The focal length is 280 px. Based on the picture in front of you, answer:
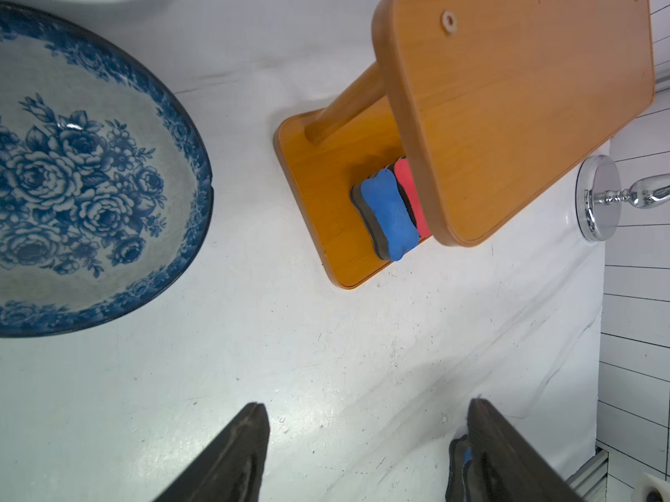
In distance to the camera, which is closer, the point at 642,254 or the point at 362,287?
the point at 362,287

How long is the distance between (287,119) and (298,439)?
235mm

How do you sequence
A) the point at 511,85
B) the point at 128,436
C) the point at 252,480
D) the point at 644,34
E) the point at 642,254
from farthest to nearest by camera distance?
the point at 642,254
the point at 644,34
the point at 128,436
the point at 511,85
the point at 252,480

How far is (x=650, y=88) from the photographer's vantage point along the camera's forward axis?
0.216m

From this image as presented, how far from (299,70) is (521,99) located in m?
0.166

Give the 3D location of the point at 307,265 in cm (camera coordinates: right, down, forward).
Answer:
(-2.0, 1.1, 23.3)

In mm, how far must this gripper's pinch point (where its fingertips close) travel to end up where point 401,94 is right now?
104

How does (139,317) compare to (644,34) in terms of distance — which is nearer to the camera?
(139,317)

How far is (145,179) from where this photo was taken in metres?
0.172

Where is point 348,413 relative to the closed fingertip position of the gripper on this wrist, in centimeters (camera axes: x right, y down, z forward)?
(0.5, 8.5, 15.7)

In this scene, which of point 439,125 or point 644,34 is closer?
point 439,125

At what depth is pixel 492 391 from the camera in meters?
0.353

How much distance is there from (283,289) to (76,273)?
0.115m

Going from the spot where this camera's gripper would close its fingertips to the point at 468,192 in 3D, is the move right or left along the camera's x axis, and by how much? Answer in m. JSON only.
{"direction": "right", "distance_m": 0.046}

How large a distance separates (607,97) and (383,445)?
1.057ft

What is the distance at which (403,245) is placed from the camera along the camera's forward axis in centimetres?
23.9

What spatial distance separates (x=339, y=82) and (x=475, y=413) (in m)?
0.245

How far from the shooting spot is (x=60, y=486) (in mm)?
168

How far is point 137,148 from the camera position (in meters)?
0.167

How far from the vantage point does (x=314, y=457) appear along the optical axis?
0.237 meters

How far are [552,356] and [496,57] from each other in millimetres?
483

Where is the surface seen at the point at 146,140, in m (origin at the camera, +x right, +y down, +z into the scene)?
(-0.102, -0.057, 0.165)

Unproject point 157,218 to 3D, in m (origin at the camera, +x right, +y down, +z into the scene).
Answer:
(-0.101, -0.018, 0.172)

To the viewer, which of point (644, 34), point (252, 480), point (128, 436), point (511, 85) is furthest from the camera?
point (644, 34)

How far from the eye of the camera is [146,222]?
0.172 metres

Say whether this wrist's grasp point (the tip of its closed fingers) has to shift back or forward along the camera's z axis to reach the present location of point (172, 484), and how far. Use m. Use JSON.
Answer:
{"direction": "back", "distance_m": 0.030}

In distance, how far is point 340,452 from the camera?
0.249 metres
